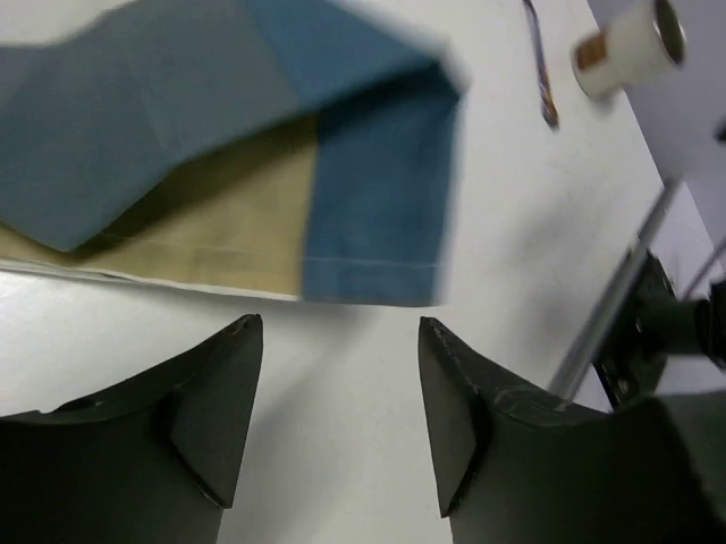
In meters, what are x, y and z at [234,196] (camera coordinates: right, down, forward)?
(-0.061, -0.041, 0.228)

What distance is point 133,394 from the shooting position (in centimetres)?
8.1

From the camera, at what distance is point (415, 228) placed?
0.211 metres

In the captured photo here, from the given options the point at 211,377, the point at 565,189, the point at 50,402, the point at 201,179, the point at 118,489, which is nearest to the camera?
the point at 118,489

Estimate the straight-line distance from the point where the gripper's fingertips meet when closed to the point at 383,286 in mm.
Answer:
67

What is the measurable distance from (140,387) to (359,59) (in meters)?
0.158

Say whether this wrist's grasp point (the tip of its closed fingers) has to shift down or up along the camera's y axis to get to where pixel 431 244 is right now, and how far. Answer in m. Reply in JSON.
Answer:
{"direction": "up", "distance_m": 0.032}

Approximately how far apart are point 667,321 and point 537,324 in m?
0.160

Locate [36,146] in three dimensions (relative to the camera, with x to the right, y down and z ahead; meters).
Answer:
(-0.132, -0.054, 0.183)

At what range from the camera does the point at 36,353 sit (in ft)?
0.594

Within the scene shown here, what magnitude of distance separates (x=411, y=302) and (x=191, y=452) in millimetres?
137

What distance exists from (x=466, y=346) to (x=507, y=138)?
336 millimetres

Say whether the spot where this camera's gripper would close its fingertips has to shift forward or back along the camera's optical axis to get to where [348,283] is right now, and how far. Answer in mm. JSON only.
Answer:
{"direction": "forward", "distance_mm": 67}

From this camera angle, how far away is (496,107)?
39.4 cm

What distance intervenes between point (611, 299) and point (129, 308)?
0.449m

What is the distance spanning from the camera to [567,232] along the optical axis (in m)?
0.437

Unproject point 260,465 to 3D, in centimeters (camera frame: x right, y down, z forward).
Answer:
(-4.9, 9.8, 22.9)

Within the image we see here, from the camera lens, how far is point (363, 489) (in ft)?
0.863

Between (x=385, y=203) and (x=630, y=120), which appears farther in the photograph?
(x=630, y=120)

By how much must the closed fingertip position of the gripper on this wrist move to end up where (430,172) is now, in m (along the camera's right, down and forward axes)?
(0.041, -0.065, 0.059)

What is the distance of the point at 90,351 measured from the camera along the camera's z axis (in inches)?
7.56

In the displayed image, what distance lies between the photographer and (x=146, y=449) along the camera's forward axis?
2.76 inches

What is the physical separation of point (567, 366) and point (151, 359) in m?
0.353

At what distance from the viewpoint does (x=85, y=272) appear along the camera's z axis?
0.194m

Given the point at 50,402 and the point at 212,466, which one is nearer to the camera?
the point at 212,466

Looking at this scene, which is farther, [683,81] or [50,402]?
[683,81]

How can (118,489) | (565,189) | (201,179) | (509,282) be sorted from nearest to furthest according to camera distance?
(118,489)
(201,179)
(509,282)
(565,189)
